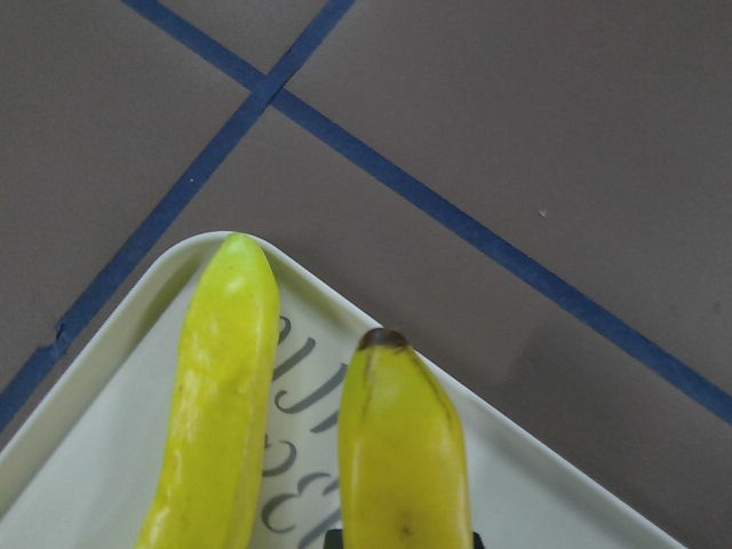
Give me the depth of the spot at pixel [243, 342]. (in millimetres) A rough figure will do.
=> 178 mm
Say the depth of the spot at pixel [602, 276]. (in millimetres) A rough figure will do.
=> 216 mm
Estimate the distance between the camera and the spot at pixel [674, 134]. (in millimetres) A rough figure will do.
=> 228 mm
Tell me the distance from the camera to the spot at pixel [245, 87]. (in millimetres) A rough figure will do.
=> 232 mm
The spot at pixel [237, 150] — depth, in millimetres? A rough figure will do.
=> 227 mm
